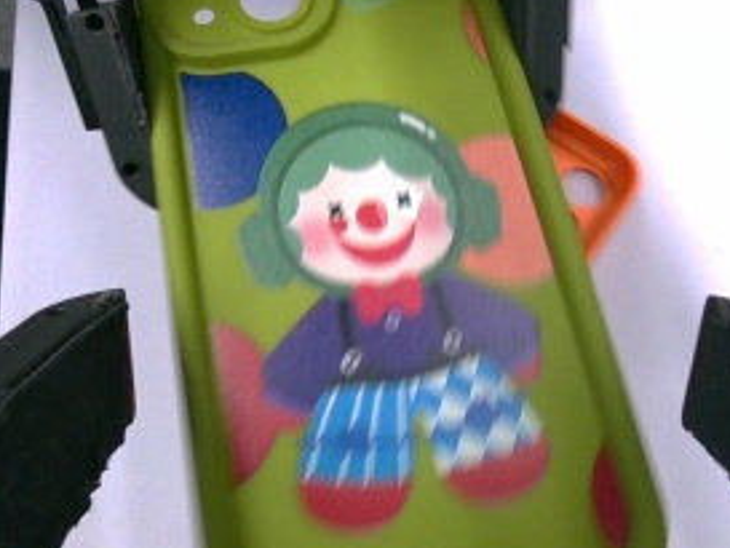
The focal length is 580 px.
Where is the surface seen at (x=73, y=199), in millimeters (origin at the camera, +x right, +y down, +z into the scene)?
(-108, -28, 211)

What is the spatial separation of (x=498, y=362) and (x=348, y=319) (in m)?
0.027

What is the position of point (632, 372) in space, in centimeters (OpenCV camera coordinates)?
(9.1, 3.4, 19.9)

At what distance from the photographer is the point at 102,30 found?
3.90 inches

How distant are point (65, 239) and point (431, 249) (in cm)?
15.6

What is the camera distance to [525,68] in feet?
0.387

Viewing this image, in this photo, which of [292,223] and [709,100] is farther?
[709,100]

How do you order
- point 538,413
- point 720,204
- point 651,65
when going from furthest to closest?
point 651,65, point 720,204, point 538,413

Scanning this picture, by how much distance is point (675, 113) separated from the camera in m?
0.236

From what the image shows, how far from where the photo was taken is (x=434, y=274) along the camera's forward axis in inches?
4.12

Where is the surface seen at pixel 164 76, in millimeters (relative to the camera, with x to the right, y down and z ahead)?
(-39, -39, 112)

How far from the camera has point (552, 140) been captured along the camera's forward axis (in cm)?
21.7

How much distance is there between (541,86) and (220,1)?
0.068 m

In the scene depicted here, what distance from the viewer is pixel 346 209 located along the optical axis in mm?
107

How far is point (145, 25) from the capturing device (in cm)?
11.3

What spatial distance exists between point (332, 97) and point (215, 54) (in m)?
0.024

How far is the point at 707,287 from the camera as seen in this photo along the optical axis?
211 mm

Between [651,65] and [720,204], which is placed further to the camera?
[651,65]

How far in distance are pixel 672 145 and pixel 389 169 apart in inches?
6.77

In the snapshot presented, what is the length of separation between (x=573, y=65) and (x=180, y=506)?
0.733 feet

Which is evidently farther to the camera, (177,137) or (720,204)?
(720,204)

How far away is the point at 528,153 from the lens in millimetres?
113

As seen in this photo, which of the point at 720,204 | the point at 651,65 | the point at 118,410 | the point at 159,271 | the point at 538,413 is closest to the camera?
the point at 118,410
